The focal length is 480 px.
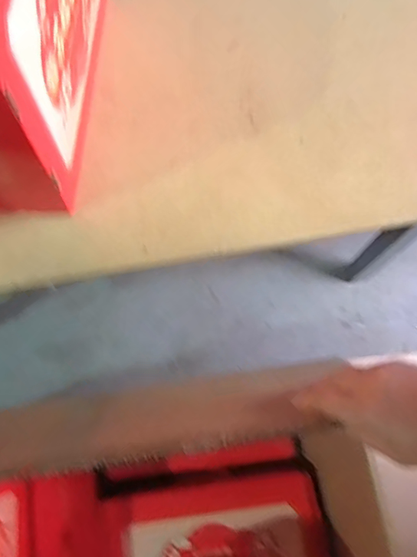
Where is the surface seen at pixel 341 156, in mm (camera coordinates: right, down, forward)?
(152, -143, 556)

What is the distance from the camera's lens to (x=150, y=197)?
542mm

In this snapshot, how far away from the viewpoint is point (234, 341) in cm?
119.0

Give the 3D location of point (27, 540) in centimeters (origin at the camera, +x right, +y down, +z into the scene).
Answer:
(-29.1, 41.3, 76.7)

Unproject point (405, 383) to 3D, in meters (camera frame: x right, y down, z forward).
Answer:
(0.147, 0.077, 0.379)

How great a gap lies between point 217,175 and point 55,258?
208 mm

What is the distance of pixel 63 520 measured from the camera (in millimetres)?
796

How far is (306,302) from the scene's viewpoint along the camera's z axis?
1.20 m

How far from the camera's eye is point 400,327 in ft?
3.97

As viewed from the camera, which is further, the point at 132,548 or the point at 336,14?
the point at 132,548

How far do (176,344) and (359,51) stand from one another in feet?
2.50

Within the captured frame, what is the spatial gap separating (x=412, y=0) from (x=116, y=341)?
0.88m

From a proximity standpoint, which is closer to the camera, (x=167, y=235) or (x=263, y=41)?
(x=167, y=235)

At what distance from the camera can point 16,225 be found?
1.666ft

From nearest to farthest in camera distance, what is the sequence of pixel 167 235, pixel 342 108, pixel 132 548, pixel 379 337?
pixel 167 235 < pixel 342 108 < pixel 132 548 < pixel 379 337

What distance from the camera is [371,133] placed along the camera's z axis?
0.56 m

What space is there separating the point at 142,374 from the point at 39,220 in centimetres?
69.0

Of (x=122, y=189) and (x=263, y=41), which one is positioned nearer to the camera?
(x=122, y=189)

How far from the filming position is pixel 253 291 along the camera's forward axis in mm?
1209

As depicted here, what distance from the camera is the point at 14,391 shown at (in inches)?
42.61

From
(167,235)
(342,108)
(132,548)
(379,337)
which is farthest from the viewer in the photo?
(379,337)

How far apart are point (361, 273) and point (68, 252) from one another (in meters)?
0.89

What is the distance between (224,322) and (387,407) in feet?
2.72
